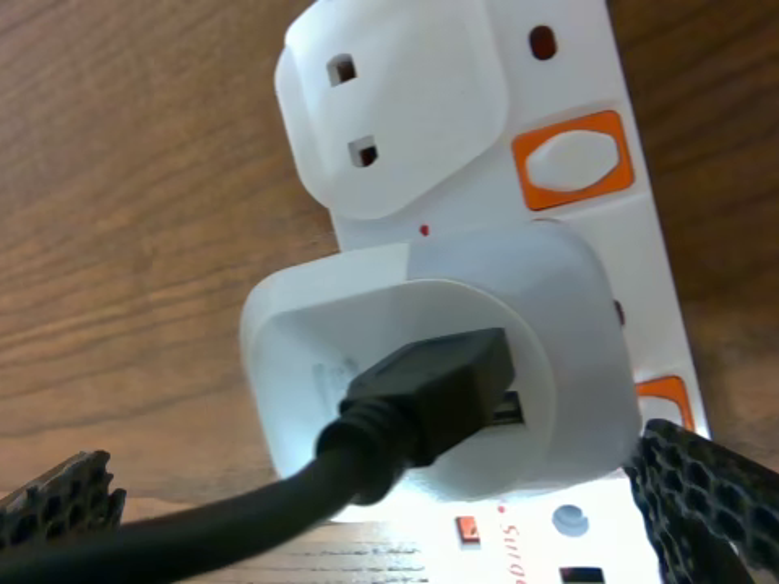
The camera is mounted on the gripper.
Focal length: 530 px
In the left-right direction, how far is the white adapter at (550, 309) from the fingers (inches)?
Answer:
1.2 in to the right
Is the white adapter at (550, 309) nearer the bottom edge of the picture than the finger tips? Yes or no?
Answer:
no
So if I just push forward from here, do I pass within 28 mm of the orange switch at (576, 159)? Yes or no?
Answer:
no
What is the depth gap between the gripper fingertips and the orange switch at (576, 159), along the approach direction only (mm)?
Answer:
about 30 mm
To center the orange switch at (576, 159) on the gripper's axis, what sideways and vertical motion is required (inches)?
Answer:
1.7 in to the right, 2.0 in up
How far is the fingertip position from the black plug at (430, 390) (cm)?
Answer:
about 4.8 cm
